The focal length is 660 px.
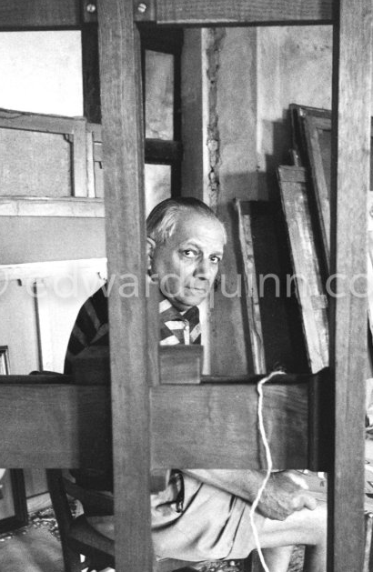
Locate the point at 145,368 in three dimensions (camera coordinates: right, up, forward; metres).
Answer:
(-0.06, -0.13, 1.00)

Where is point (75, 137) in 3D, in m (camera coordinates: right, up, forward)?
(-0.59, 0.78, 3.52)

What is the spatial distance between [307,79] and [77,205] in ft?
5.98

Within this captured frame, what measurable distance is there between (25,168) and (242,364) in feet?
5.67

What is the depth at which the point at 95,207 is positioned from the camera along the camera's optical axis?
3552 mm

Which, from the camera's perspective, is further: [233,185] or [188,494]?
[233,185]

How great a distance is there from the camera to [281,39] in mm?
4180

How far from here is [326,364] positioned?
385 centimetres

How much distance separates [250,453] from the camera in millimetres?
1050

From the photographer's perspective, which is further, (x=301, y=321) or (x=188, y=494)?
(x=301, y=321)

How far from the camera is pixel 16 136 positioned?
337 cm

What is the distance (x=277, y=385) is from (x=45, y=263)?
2501mm

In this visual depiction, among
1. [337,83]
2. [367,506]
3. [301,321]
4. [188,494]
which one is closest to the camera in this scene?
[337,83]

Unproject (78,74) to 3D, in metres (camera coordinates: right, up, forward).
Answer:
(-0.60, 1.19, 3.76)

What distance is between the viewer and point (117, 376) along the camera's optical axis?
995 mm

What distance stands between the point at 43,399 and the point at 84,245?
8.28 feet

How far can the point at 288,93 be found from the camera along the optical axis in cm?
424

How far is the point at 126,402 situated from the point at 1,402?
226 millimetres

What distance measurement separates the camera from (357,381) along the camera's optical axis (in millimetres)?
970

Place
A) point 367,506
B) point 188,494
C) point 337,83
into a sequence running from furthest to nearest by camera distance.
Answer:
point 367,506
point 188,494
point 337,83

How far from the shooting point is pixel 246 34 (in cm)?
403

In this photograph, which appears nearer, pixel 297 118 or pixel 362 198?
pixel 362 198

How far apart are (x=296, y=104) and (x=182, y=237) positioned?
246 centimetres
